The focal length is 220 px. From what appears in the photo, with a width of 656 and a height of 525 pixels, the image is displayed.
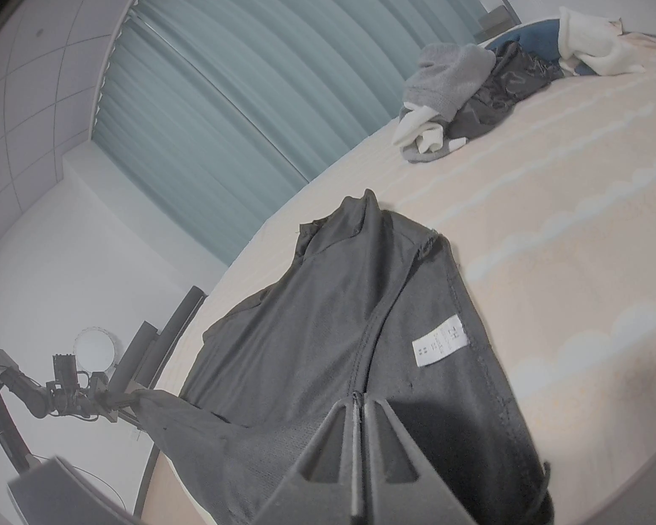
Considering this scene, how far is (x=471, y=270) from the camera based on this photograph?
12.5 centimetres

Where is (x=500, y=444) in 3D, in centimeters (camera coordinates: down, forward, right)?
(6.7, 4.9, 6.3)

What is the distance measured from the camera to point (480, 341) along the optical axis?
0.289 feet

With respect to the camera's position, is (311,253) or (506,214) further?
(311,253)

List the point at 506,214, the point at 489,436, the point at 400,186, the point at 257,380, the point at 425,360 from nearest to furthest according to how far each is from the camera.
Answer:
the point at 489,436 < the point at 425,360 < the point at 506,214 < the point at 257,380 < the point at 400,186

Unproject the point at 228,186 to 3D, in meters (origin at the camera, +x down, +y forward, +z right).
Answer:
(-0.696, 1.899, -0.912)

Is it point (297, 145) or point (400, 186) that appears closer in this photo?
point (400, 186)

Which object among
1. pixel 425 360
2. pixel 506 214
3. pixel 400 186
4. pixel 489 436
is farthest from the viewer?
pixel 400 186

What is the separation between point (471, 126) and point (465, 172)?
3.85 inches

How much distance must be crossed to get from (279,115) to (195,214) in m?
1.402

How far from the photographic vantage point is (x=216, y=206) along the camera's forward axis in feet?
6.804

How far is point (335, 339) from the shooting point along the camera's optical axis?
165 millimetres

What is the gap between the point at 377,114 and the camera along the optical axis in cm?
130.7

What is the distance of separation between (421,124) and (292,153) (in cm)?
153.6

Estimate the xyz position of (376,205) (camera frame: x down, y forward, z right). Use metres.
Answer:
(-0.066, 0.245, 0.055)

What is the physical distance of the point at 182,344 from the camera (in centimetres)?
82.0

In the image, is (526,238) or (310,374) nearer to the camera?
(526,238)

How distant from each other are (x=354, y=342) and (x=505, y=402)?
0.103 meters

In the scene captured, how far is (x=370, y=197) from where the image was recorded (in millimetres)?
257

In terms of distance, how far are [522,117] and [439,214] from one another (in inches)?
8.39

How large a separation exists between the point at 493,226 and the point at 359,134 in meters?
1.553

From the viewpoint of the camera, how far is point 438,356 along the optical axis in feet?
0.330

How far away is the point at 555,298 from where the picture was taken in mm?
72
